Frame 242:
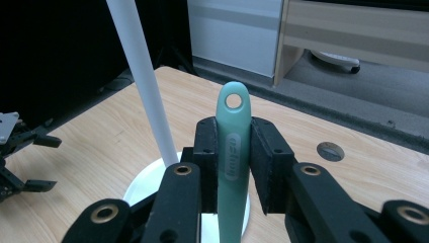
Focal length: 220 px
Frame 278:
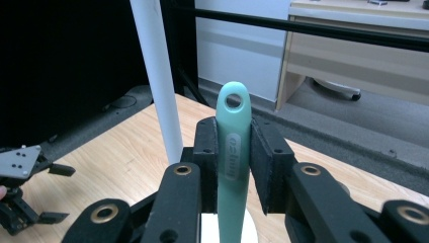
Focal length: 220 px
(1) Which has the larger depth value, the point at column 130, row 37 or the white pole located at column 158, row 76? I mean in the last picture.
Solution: Looks like the point at column 130, row 37.
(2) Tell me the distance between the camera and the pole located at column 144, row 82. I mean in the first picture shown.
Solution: Maybe 19.5 cm.
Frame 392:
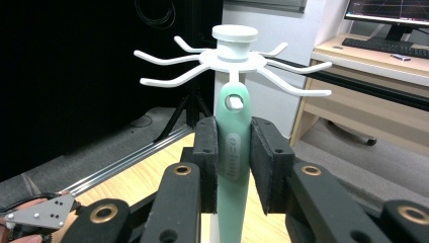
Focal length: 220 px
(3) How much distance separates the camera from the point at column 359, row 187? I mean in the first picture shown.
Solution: Approximately 36.6 cm.
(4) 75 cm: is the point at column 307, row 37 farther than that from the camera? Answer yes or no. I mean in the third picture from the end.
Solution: Yes.
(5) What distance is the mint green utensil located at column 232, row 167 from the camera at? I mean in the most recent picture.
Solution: The mint green utensil located at column 232, row 167 sits about 11.4 cm away.
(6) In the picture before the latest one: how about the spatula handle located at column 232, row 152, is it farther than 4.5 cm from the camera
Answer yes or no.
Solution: Yes.
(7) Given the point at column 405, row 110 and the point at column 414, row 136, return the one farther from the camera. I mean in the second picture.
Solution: Farther: the point at column 405, row 110
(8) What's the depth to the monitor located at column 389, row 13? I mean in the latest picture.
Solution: Estimated at 125.5 cm.
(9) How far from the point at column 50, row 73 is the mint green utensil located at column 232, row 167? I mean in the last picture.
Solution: About 132.3 cm apart.
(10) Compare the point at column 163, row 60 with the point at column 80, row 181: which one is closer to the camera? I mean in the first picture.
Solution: Going with the point at column 80, row 181.
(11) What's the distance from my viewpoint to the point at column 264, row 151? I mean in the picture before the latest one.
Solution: The camera is 8.1 cm from the point at column 264, row 151.
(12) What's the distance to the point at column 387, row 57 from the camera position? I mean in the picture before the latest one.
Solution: Approximately 110.7 cm.
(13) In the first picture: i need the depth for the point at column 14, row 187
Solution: I'd say 32.9 cm.
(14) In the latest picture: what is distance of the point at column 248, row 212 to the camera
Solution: Looks like 51.1 cm.
